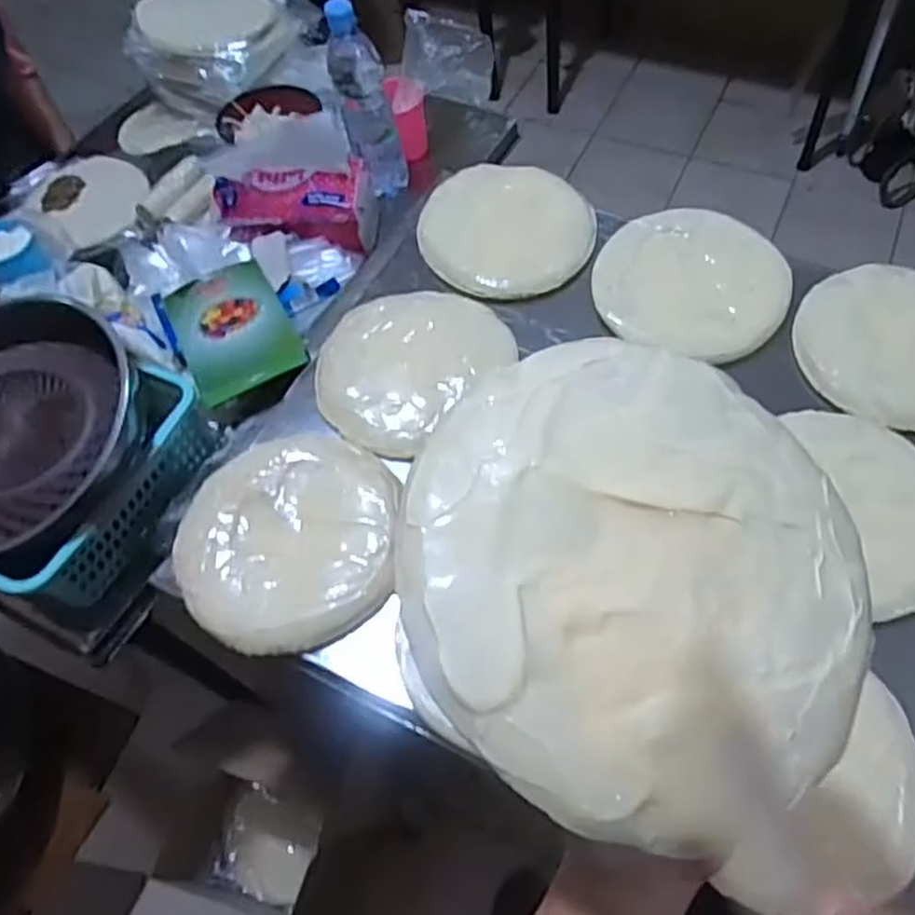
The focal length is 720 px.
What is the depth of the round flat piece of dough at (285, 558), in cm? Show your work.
Endpoints: (172, 545), (394, 544)
Real size ≈ 19.3 cm
Size in the image = √((394 − 172)² + (545 − 544)²) = 222 px
Distance from the camera = focal length × real size / size in the image = 720 × 19.3 / 222 = 62.6 cm
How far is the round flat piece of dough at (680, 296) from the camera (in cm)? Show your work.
Endpoints: (590, 285), (793, 285)
Real size ≈ 22.0 cm
Size in the image = 793 − 590 = 203 px
Distance from the camera = focal length × real size / size in the image = 720 × 22.0 / 203 = 78.0 cm
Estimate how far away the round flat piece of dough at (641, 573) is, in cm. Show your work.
Endpoints: (632, 342), (632, 846)
Real size ≈ 18.9 cm
Size in the image = 846 − 342 = 504 px
Distance from the camera = focal length × real size / size in the image = 720 × 18.9 / 504 = 27.0 cm
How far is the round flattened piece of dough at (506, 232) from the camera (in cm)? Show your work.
Endpoints: (415, 232), (596, 232)
Real size ≈ 21.0 cm
Size in the image = 596 − 415 = 181 px
Distance from the camera = focal length × real size / size in the image = 720 × 21.0 / 181 = 83.5 cm
